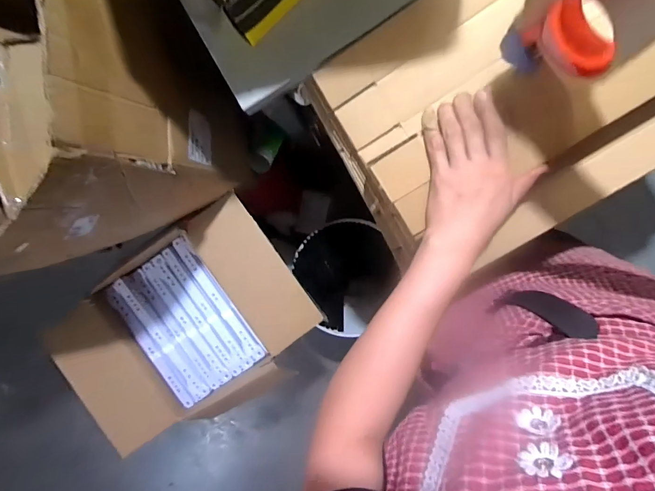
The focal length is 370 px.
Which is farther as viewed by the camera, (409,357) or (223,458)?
(223,458)

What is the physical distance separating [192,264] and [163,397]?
28.8 centimetres

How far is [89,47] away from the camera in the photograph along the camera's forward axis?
0.38m

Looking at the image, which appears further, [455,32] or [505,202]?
[455,32]

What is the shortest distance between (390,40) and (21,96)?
0.51 m

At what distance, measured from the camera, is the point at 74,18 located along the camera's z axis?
0.36 metres

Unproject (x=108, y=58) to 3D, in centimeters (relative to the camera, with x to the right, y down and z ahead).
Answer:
(-23.6, -20.1, 40.2)

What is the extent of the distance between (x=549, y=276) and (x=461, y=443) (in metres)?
0.37

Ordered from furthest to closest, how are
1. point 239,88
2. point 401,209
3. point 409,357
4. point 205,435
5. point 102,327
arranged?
point 205,435 → point 102,327 → point 239,88 → point 401,209 → point 409,357

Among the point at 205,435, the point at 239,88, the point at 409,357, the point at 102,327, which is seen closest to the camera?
the point at 409,357

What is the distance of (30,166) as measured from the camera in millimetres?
524

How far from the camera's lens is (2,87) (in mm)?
507

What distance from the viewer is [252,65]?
47.7cm

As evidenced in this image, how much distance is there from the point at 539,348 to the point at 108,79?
0.50 meters

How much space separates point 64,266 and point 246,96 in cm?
110.3

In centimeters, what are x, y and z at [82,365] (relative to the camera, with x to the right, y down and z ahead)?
(-45.5, 22.2, 69.6)

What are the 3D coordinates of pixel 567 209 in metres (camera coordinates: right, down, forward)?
(0.302, -0.046, 0.471)

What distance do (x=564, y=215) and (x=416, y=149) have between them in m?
0.22

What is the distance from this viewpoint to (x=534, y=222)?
470mm

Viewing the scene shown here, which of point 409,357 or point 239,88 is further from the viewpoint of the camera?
point 239,88

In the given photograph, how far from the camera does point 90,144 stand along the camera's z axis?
386 millimetres

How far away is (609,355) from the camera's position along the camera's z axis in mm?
285

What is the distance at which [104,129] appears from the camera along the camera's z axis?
403 millimetres
